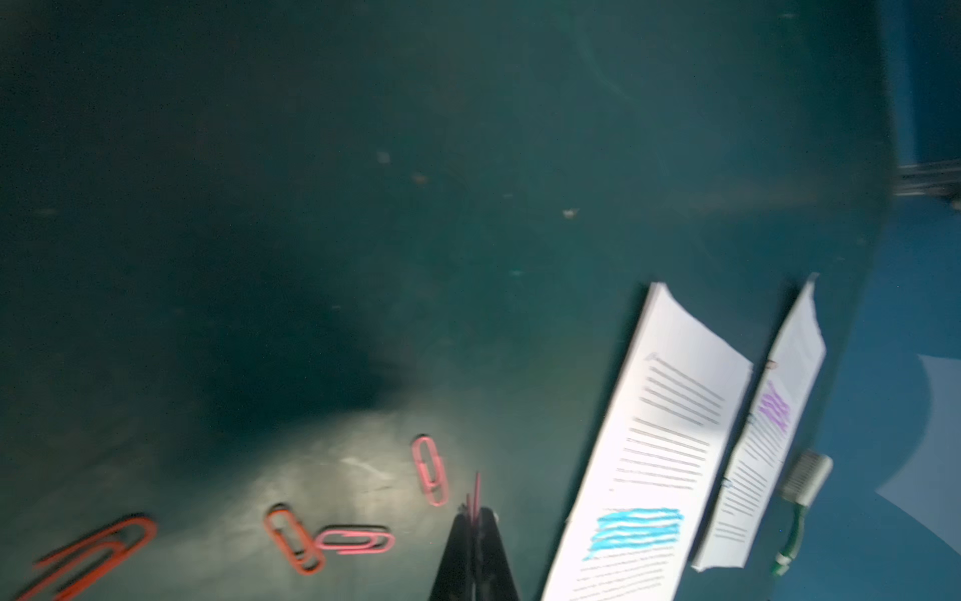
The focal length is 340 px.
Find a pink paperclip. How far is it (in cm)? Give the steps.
Position in the image: (375, 545)
Edges: (314, 541), (394, 543)
Apparent size = √((394 − 314)² + (543 − 541)²) = 80 px
Real size ≈ 2.9 cm
Depth = focal length × real size / apparent size = 340 × 2.9 / 80 = 12.3 cm
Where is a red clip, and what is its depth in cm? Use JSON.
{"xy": [91, 545], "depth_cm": 8.1}
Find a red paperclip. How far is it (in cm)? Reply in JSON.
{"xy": [438, 483], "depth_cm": 13.6}
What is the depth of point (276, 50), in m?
0.082
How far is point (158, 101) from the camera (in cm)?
7.3
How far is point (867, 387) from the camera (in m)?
0.543
